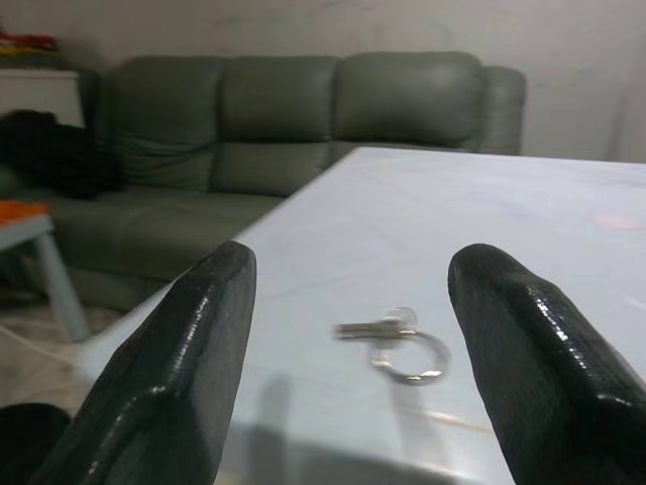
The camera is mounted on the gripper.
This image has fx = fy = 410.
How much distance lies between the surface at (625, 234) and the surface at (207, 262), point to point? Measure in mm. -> Approximately 460 mm
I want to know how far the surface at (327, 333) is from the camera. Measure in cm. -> Approximately 24.1 cm
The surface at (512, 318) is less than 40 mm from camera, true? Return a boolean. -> False
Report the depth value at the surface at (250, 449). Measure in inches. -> Approximately 7.0 in
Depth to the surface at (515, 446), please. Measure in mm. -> Approximately 72 mm
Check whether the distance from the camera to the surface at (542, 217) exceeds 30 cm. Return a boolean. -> True
